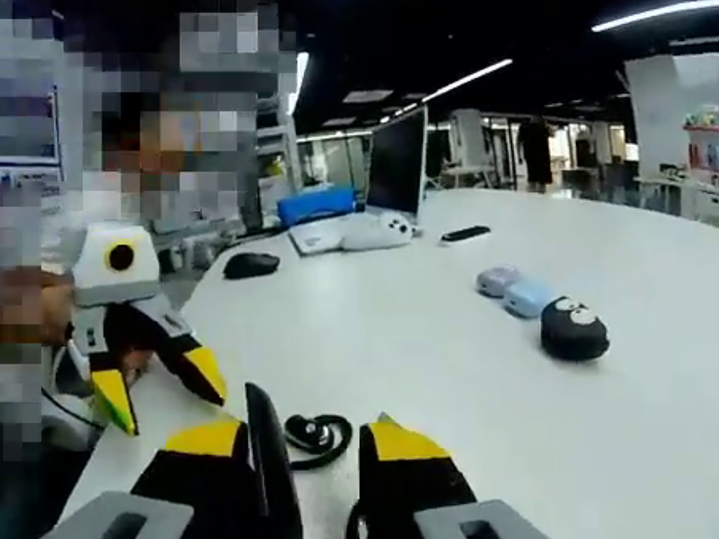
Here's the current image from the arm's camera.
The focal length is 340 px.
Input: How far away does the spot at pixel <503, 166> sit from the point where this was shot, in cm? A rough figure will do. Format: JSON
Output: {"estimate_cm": 518}
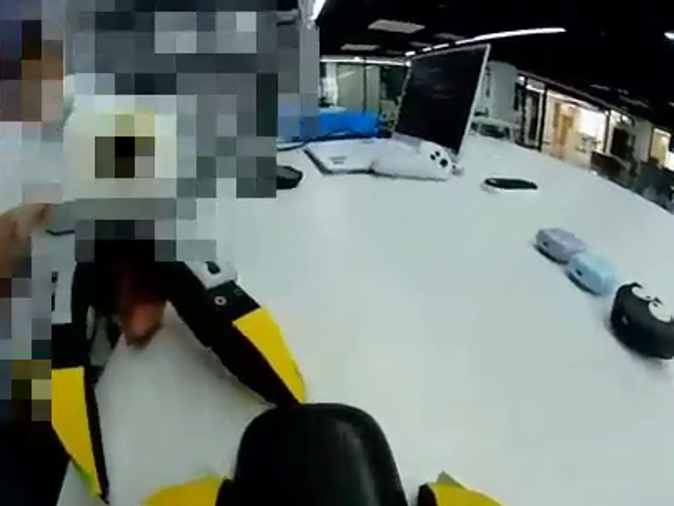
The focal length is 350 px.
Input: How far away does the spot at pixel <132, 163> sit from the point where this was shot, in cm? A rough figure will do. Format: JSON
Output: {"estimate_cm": 13}
